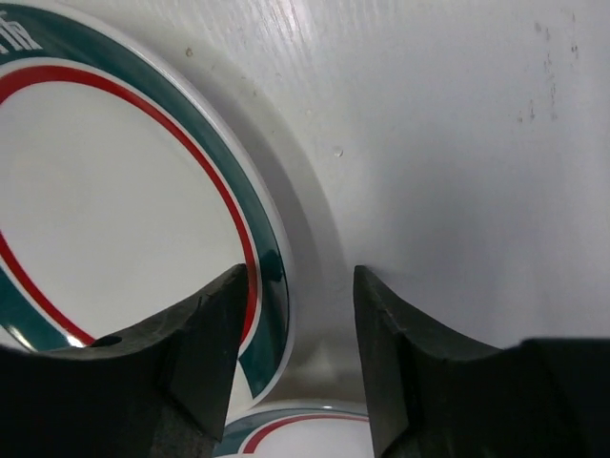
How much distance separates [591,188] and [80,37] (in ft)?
0.55

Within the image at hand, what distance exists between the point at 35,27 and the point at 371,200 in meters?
0.13

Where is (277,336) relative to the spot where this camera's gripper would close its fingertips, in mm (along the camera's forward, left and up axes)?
(5, 9, -26)

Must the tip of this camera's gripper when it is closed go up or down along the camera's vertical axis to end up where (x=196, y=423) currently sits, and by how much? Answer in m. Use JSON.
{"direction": "down", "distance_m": 0.027}

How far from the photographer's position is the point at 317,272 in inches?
6.03

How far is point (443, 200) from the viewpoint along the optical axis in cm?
12.5

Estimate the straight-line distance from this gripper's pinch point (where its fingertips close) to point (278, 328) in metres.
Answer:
0.02

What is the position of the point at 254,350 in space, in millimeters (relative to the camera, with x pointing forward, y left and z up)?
(164, 26, -54)

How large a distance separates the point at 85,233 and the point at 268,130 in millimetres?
119

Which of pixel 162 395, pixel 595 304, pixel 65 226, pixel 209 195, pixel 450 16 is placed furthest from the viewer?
pixel 65 226

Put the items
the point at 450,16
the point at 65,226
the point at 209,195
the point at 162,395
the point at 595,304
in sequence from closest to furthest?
the point at 162,395, the point at 450,16, the point at 595,304, the point at 209,195, the point at 65,226

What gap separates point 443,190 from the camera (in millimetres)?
123

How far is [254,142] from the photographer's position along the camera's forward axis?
0.450 ft

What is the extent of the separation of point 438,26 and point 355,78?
1.08 inches

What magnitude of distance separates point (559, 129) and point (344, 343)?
114mm

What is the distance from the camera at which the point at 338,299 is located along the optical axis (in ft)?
0.51

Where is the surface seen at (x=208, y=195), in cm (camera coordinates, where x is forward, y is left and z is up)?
(15.3, 4.3, 1.3)

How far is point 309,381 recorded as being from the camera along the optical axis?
0.599 feet

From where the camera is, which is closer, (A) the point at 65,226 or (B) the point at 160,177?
(B) the point at 160,177

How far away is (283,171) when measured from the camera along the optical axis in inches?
5.45

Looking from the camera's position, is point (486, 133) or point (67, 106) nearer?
point (486, 133)

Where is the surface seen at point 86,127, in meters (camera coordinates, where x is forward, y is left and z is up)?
(0.158, 0.097, 0.043)

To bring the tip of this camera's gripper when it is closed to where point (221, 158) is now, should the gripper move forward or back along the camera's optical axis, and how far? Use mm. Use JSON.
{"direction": "back", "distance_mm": 20}

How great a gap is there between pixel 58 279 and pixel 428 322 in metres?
0.21

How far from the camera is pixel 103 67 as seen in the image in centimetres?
13.0

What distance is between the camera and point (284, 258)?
13.6 centimetres

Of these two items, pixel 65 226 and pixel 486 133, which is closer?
pixel 486 133
